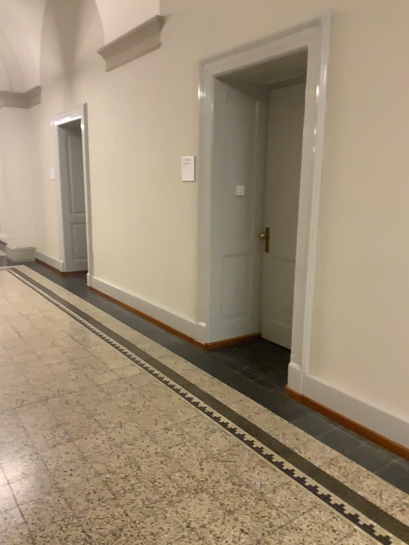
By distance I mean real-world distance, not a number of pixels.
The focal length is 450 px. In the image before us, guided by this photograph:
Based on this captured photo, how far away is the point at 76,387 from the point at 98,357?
56cm

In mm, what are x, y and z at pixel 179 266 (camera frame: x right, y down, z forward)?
(-241, -4, 4414)

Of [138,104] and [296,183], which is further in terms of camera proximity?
[138,104]

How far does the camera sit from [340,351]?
289 centimetres

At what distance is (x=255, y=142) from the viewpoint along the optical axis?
13.4 ft

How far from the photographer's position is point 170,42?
422 centimetres

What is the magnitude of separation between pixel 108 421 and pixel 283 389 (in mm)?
1275

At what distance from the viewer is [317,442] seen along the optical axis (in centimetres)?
265

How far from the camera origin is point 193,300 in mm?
4168

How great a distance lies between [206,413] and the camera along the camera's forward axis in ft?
9.83

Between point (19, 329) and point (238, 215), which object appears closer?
point (238, 215)

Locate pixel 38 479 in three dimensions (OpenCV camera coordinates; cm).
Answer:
(-85, 109, 231)

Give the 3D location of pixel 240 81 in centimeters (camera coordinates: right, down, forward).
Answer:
(31, -157, 382)

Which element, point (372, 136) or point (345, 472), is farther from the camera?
point (372, 136)

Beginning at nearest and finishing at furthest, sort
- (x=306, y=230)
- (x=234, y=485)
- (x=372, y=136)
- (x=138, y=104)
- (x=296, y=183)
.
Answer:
(x=234, y=485) → (x=372, y=136) → (x=306, y=230) → (x=296, y=183) → (x=138, y=104)

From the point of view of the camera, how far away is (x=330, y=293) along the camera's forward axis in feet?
9.63

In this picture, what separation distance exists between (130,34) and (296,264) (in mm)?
3175

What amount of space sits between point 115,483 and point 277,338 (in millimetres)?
2329

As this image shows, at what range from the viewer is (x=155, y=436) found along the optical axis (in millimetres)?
2717

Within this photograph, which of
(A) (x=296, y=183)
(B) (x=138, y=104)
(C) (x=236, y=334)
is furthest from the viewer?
(B) (x=138, y=104)

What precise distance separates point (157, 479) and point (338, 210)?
1867 millimetres

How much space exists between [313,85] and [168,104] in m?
1.84

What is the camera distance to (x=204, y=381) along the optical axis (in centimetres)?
346
